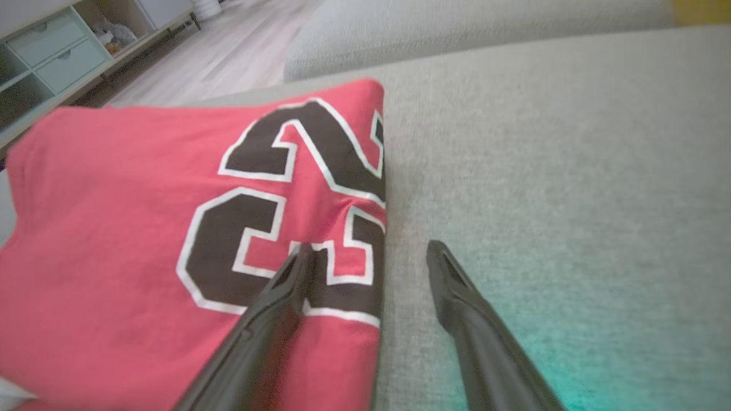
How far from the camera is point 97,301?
0.305 feet

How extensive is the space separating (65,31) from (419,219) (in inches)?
93.48

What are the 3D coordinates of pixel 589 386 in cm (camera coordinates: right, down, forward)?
(6.1, 4.3, 7.4)

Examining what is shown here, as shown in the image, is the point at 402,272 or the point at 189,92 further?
the point at 189,92

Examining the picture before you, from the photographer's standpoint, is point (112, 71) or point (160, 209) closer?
point (160, 209)

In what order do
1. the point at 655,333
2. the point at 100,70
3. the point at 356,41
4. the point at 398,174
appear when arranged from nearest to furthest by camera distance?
1. the point at 655,333
2. the point at 398,174
3. the point at 356,41
4. the point at 100,70

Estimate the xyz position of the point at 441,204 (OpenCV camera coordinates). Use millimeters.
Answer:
(32, -10, 120)

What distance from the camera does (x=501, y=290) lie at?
0.307ft

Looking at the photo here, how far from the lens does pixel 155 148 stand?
0.122m

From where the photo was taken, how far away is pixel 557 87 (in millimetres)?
160

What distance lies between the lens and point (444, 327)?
87mm

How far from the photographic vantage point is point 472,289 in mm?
82

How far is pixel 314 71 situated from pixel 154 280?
407mm

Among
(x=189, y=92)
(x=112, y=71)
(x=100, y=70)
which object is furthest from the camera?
(x=112, y=71)

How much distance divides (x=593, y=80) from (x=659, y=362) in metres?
0.158

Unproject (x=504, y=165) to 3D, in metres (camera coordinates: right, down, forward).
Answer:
(0.062, -0.028, 0.126)

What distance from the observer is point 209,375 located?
5.9cm

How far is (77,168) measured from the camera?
0.123m

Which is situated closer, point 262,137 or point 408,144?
point 262,137

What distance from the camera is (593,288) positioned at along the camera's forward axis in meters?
0.088

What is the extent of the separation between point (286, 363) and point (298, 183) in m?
0.060

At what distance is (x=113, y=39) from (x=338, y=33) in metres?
2.391

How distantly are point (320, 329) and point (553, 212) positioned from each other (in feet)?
0.313
